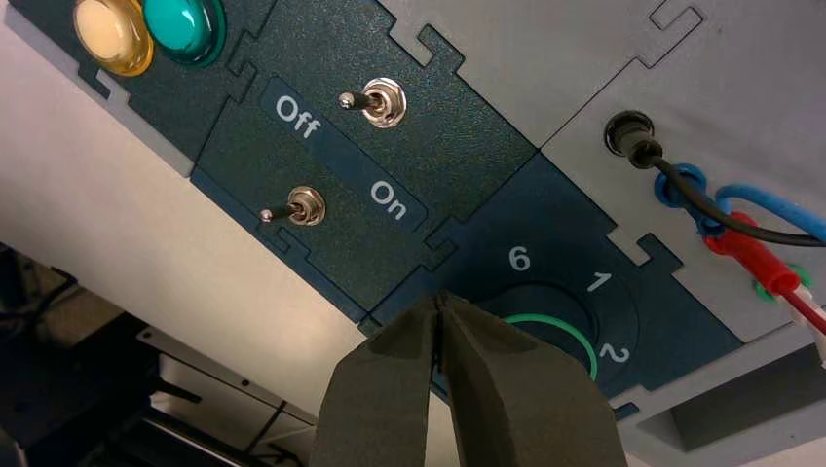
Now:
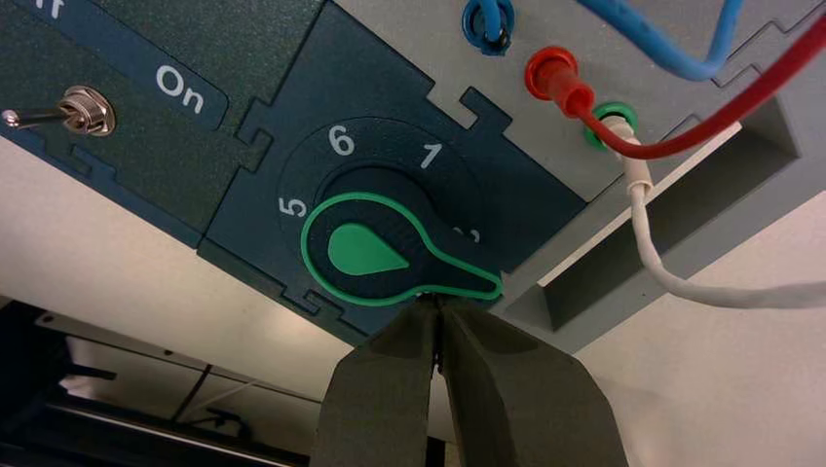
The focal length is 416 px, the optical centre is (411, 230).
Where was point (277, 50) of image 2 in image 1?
[482, 182]
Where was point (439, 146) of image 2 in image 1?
[609, 275]
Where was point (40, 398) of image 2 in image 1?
[140, 412]
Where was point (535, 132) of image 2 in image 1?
[703, 277]
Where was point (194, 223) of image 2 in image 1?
[363, 303]
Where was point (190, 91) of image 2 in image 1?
[397, 203]
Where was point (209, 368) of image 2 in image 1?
[283, 406]
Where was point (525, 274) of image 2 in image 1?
[669, 394]
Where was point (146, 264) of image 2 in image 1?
[265, 308]
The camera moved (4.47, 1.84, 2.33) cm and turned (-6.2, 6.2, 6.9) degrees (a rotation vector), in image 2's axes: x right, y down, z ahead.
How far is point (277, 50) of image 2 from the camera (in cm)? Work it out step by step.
Same point in image 1: (482, 182)
Lens distortion: small
Without the rotation = (482, 182) rotated by (6.2, -6.2, -6.9) degrees = (428, 131)
Parallax in x = 428 - 277 = 151 px
Pixels from centre = 428 - 411 = 17 px
Depth = (focal length * move right - pixels from centre * move ahead) / parallax = (416 * 4.47 - 17 * 2.33) / 151 = (1859.52 - 39.61) / 151 = 1819.91 / 151 = 12.1 cm
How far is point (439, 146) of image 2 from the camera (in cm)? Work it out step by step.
Same point in image 1: (609, 275)
Lens distortion: small
Without the rotation = (609, 275) rotated by (6.2, -6.2, -6.9) degrees = (557, 209)
Parallax in x = 557 - 439 = 118 px
Pixels from centre = 557 - 411 = 146 px
Depth = (focal length * move right - pixels from centre * move ahead) / parallax = (416 * 4.47 - 146 * 2.33) / 118 = (1859.52 - 340.18) / 118 = 1519.34 / 118 = 12.9 cm
